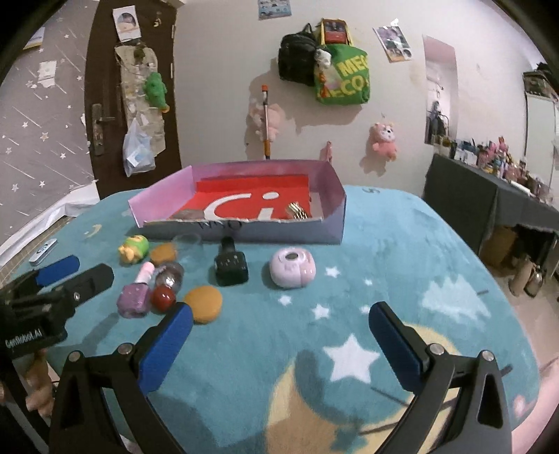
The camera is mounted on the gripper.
From the lens, the pink round gadget is about 0.20 m away.
The range from the camera to the bottle at column 132, row 305 is 0.17 m.
Edge to edge, the pink round gadget spans 0.04 m.
The straight-line distance between the bottle at column 132, row 305 and the pink round gadget at column 292, row 265 is 0.16 m.
